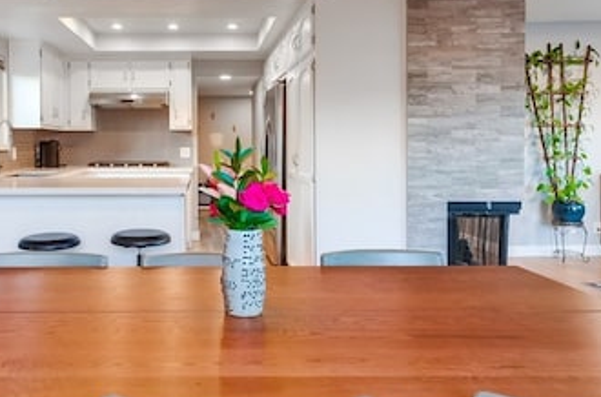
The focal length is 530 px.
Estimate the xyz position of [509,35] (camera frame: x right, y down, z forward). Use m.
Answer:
(1.45, -1.18, 4.08)

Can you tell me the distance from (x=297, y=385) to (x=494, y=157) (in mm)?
3457

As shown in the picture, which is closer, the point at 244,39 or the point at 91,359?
the point at 91,359

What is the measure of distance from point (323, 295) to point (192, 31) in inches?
175

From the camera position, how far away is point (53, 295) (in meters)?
1.54

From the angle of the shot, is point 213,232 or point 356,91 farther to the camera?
point 213,232

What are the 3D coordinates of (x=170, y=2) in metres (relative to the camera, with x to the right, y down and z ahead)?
(-1.05, -1.57, 4.05)

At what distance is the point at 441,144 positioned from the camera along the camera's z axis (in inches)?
159

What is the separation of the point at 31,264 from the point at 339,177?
2.44 metres

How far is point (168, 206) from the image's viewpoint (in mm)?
3364

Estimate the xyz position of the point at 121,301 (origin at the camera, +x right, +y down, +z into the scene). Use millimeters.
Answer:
(-528, 300, 1516)

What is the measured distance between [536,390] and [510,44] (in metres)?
3.49

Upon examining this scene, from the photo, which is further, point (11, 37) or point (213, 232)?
point (213, 232)

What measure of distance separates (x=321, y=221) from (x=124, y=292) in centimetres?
246

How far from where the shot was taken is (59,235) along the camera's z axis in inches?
119

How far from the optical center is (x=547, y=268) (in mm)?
5572

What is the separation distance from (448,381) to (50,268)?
1422 millimetres

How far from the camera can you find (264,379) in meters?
1.06

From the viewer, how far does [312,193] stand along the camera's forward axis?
408cm

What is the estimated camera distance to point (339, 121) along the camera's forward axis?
394 centimetres

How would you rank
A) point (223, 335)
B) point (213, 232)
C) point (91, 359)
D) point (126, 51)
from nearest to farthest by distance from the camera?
point (91, 359) → point (223, 335) → point (126, 51) → point (213, 232)

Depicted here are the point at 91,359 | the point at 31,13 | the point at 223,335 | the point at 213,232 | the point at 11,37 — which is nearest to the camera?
the point at 91,359

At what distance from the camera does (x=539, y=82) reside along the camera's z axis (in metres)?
5.97
